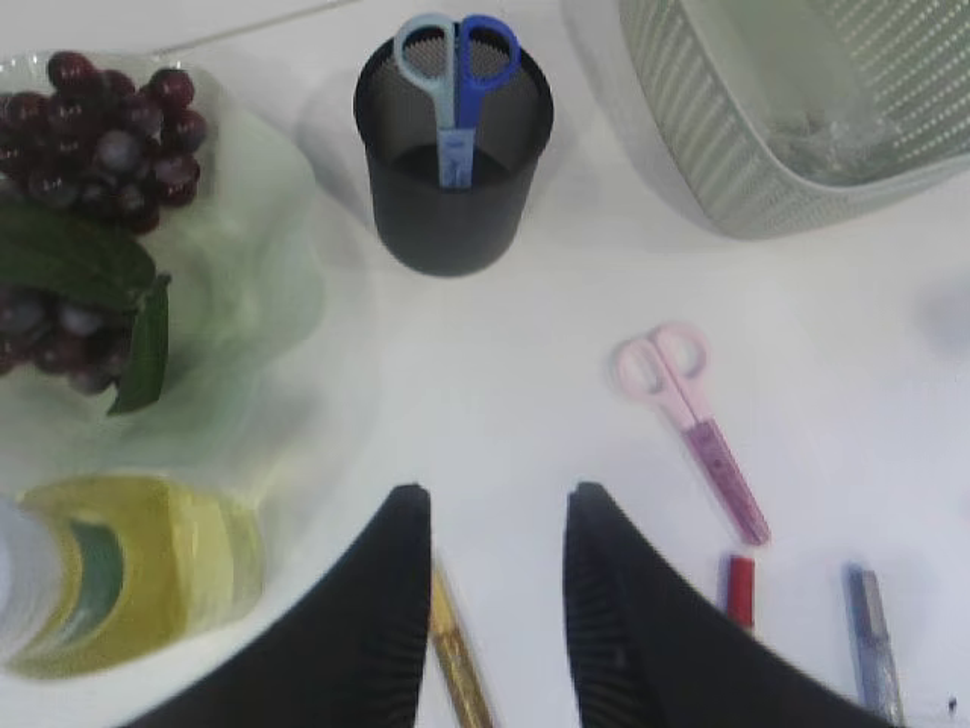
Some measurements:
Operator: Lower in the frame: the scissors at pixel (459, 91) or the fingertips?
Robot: The fingertips
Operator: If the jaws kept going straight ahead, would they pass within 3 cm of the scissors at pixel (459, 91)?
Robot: No
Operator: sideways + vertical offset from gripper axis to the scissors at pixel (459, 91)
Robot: Left by 1.4 cm, up by 5.8 cm
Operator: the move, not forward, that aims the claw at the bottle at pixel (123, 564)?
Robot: Left by 10.3 cm, down by 6.1 cm
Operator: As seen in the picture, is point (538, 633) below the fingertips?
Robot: Yes
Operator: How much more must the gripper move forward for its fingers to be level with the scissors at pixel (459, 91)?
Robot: 21.0 cm
